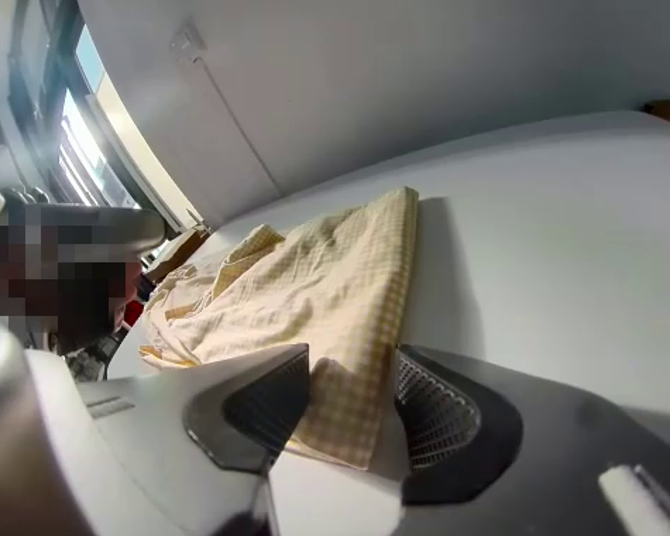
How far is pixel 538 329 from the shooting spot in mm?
85

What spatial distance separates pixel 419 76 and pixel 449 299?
0.446 metres

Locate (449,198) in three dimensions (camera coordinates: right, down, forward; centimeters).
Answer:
(12.4, -7.5, 20.3)

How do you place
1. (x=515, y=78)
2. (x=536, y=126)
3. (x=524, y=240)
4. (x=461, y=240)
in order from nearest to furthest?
(x=524, y=240) < (x=461, y=240) < (x=536, y=126) < (x=515, y=78)

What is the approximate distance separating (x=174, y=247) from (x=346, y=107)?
71.8cm

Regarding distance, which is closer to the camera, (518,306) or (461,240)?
(518,306)

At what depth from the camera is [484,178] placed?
0.638 feet

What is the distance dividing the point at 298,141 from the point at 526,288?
54.5 cm

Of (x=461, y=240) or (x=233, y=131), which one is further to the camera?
(x=233, y=131)

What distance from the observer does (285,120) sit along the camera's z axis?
0.445 metres

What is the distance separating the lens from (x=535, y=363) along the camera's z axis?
3.02 inches

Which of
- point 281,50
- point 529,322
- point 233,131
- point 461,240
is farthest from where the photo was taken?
point 233,131

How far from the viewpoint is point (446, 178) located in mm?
234

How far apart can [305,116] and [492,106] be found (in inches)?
16.69

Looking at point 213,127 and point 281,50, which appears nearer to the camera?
point 281,50

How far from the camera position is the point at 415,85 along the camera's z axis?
1.043 ft

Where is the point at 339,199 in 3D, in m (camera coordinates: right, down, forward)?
(0.006, -0.119, 0.357)

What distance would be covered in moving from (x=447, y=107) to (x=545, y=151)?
25.4 centimetres

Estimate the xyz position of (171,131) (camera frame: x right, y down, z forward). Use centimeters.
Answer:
(-55.2, -42.4, 52.7)

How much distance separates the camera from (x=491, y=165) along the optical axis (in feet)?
0.666

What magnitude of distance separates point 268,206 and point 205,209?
0.324 m

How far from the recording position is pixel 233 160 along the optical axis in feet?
1.843

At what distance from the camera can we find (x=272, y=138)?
1.603 ft
